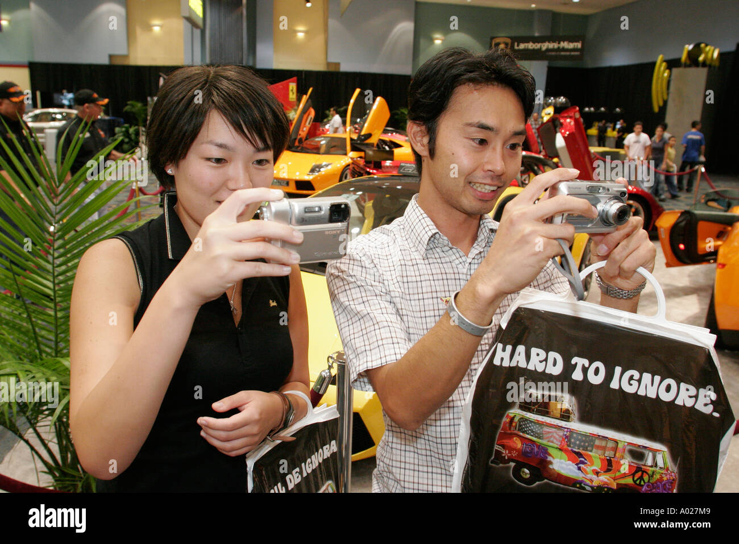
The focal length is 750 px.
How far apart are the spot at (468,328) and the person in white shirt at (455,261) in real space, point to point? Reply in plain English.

The person in white shirt at (455,261) lies at a distance from the spot at (468,328) of about 0.31 m.

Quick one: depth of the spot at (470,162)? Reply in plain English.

The z-distance from the camera to the spot at (470,162) is 1.32 m.

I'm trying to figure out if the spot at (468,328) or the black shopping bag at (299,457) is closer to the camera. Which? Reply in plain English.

Between the spot at (468,328) and the black shopping bag at (299,457), the one closer to the camera is the spot at (468,328).

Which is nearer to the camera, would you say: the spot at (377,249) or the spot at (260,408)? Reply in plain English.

The nearer to the camera, of the spot at (377,249) and the spot at (260,408), is the spot at (260,408).

